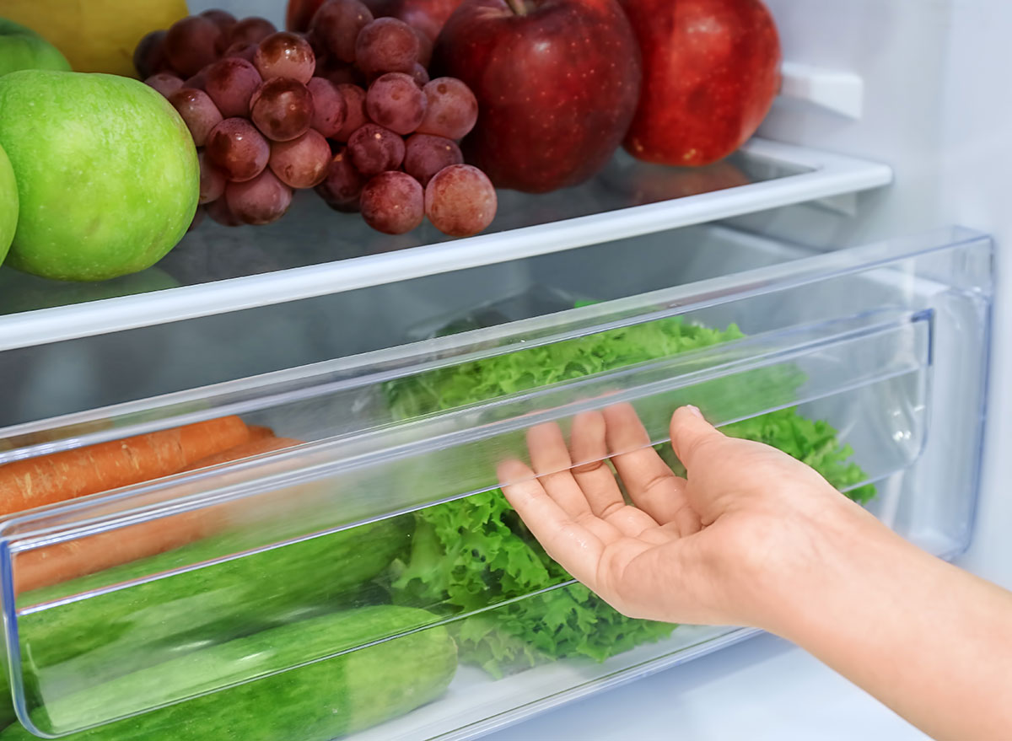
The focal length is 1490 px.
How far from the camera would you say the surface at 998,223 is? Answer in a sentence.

The surface at 998,223 sits 22.7 inches from the camera.

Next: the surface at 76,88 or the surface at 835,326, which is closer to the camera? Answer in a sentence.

Out of the surface at 76,88 and the surface at 835,326, closest to the camera is the surface at 76,88.

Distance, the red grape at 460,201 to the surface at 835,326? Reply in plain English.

Straight-line distance, the red grape at 460,201 to the surface at 835,326: 5.7 inches.

